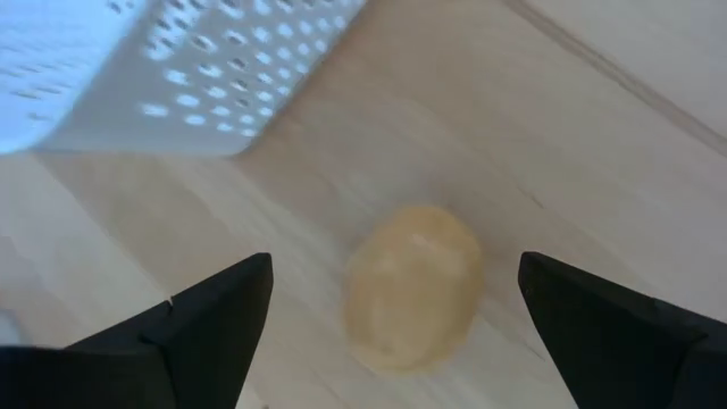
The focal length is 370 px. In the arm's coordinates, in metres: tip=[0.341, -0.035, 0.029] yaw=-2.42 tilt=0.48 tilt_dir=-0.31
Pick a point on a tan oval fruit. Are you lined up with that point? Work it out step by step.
Tan oval fruit: pixel (394, 339)
Going straight down, the gripper lands at: (417, 260)
Offset right in the image ≈ -0.009 m
Offset up in the image ≈ -0.030 m
Image right, in the arm's axes = (cos(yaw), sin(yaw)) = (cos(-2.42), sin(-2.42)) = (-0.751, -0.661)
Image up, in the arm's axes = (-sin(yaw), cos(yaw)) = (0.661, -0.751)
Move = offset right * image right + offset up * image up = -0.009 * (-0.751, -0.661) + (-0.030) * (0.661, -0.751) = (-0.013, 0.028) m
Target = tip + move = (0.341, -0.035) + (-0.013, 0.028) = (0.328, -0.007) m
Length of the move = sqrt((-0.013)^2 + 0.028^2) = 0.031 m
Lined up (within 0.02 m)? 0.031 >= 0.02, so no
